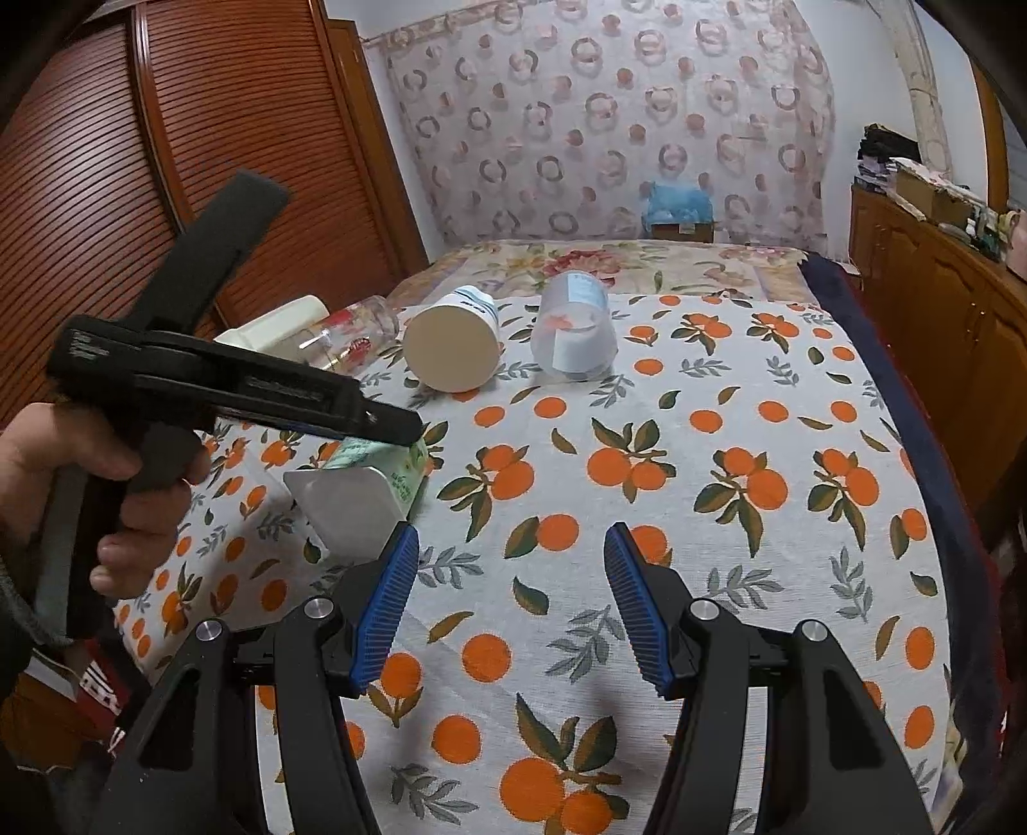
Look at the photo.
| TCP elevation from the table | 0.053 m |
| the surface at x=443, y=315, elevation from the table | 0.062 m |
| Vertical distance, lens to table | 0.164 m |
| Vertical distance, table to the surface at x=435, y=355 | 0.033 m |
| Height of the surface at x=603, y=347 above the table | 0.020 m |
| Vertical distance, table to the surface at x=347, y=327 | 0.047 m |
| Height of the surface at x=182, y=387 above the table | 0.137 m |
